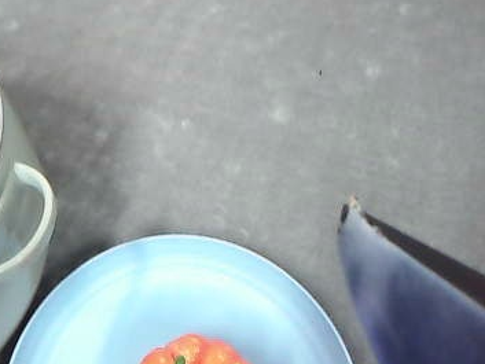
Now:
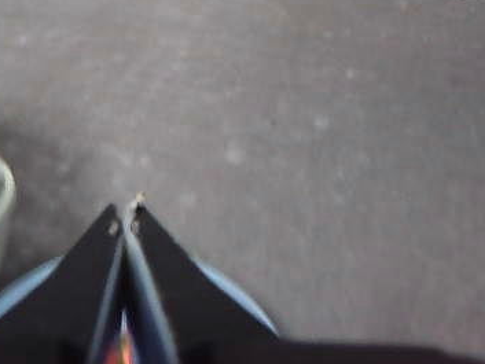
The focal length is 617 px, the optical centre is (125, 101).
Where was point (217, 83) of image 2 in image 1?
[258, 27]
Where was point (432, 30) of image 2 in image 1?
out of view
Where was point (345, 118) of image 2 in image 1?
[399, 64]
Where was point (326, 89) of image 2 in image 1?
[377, 30]
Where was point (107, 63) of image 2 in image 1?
[138, 9]
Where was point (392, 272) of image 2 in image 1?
[450, 244]
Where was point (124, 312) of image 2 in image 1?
on the gripper
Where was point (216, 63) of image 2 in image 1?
[255, 3]
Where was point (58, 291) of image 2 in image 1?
on the gripper
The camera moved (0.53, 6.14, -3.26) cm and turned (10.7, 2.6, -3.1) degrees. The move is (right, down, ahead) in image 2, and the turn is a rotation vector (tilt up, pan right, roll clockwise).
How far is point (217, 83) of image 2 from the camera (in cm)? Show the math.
Same point in image 1: (258, 27)
Lens distortion: small
Without the rotation = (258, 27) rotated by (-10.7, -2.6, 3.1) degrees = (229, 149)
Disparity in y = 149 - 83 = 66 px
Pixels from centre = 149 - 101 = 48 px
Depth = (focal length · move down - pixels from centre · move ahead) / disparity = (617 · 6.14 - 48 · (-3.26)) / 66 = (3788.38 - (-156.48)) / 66 = 3944.86 / 66 = 59.8 cm
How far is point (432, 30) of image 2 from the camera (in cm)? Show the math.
Same point in image 1: out of view, so can't triangulate
Depth by eye ≈ 63.8 cm
